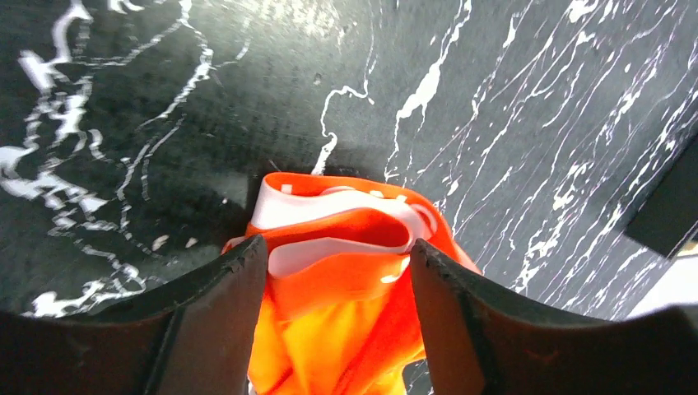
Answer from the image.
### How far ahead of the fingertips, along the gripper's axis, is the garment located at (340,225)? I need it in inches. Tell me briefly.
Roughly 0.2 in ahead of the tips.

